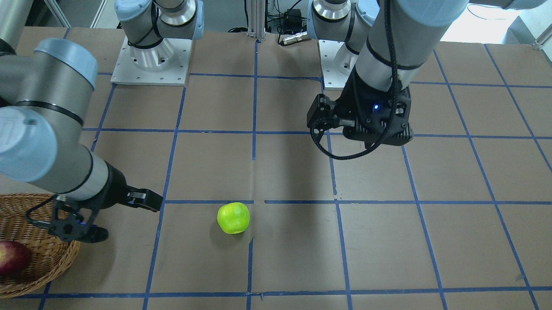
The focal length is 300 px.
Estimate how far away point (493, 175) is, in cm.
93.3
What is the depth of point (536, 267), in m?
0.799
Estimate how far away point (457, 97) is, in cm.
109.0
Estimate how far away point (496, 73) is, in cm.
115.7
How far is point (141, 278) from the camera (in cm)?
74.1
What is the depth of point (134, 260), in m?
0.762
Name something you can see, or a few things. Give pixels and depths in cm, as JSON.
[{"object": "aluminium frame post", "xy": [256, 8], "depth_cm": 109.2}, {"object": "silver cylindrical connector", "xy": [298, 37], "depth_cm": 117.3}, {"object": "black power adapter", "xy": [293, 21], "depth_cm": 221.5}]
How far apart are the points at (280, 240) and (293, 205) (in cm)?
10.7
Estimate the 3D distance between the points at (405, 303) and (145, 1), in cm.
109.2
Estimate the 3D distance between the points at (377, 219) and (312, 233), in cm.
18.8
